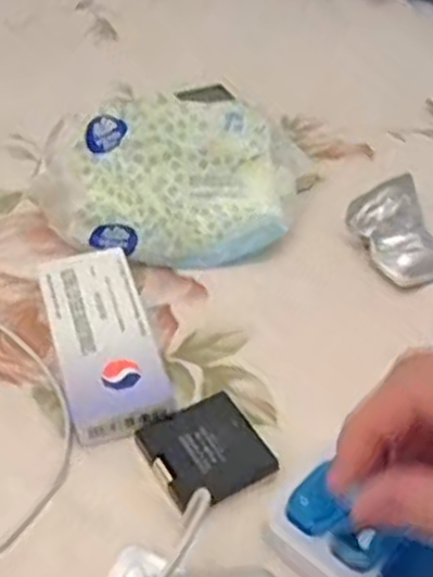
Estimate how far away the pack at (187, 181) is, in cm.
47.5
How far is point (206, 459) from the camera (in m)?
0.354
